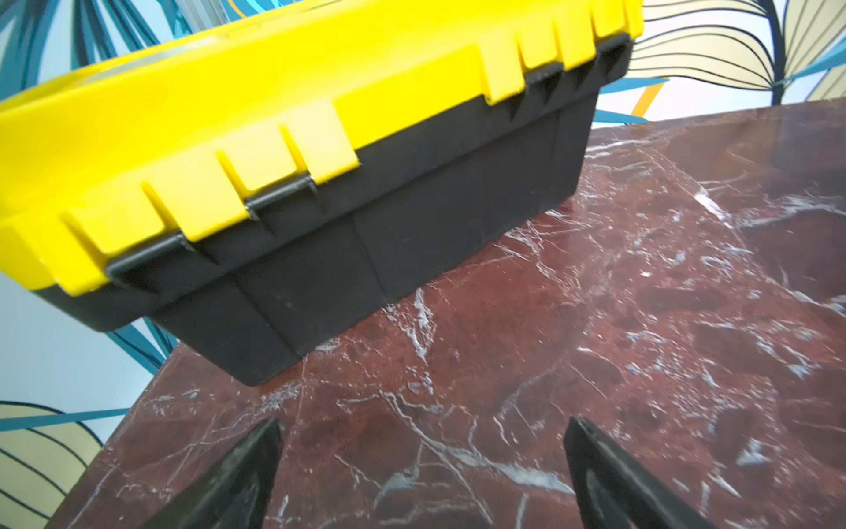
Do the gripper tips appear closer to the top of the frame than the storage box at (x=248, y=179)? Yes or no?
no

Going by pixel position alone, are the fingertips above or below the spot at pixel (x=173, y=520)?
above

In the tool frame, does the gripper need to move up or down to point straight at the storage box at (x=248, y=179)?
up

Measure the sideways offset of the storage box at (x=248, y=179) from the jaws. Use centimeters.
left: 7.3

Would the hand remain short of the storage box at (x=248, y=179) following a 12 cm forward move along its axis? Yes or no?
no

